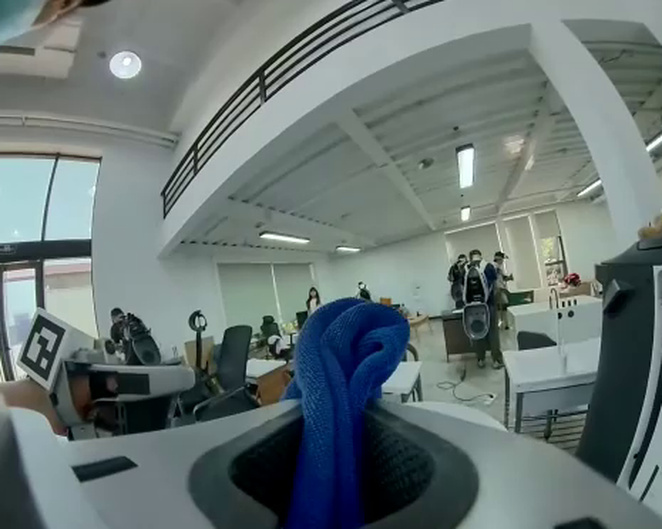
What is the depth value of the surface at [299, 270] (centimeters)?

591.1 cm

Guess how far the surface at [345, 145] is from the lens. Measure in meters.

2.241 m

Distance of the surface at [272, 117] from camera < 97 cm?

no

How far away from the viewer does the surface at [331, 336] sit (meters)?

0.096 m

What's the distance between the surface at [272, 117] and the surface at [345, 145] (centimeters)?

89.2 cm

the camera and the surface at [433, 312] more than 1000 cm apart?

no

